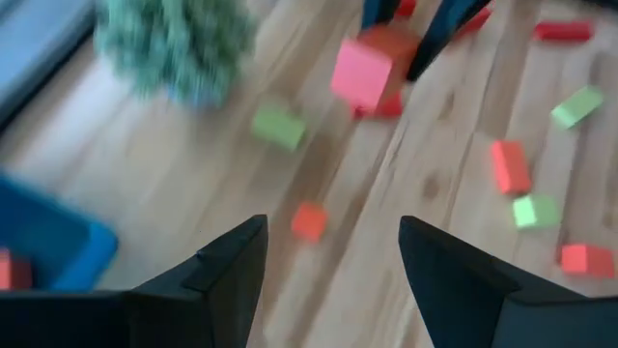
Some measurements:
**If you counted objects on each side of the photo's vertical midline, which side's count, left or right, would include the orange-red block seen at (x=512, y=173)?
A. left
B. right**
B.

**Suppose a grasp at the current spot misses the orange-red block seen at (x=512, y=173). Seen from the camera, which side of the empty grasp is the orange-red block seen at (x=512, y=173) on, right or left?
A. right
B. left**
A.

